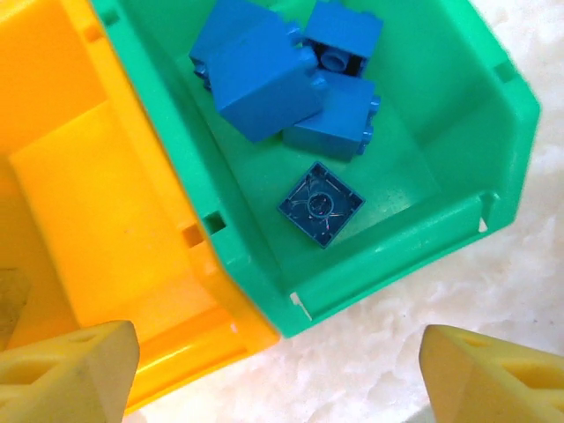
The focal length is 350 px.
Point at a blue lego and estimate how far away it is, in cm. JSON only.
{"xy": [344, 35], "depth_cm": 15.0}
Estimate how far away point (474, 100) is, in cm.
12.9
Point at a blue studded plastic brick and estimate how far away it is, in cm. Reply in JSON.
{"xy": [322, 204], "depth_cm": 17.4}
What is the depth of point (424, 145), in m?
0.182
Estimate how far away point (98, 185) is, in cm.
20.7
